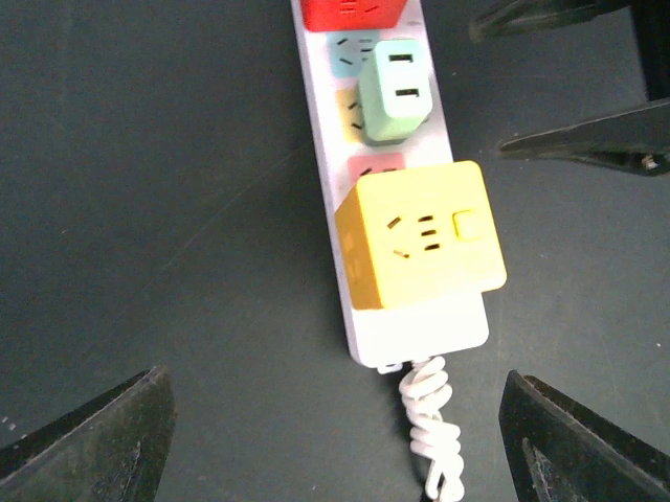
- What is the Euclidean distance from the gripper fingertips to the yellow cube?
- Approximately 102 mm.
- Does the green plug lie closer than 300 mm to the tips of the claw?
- Yes
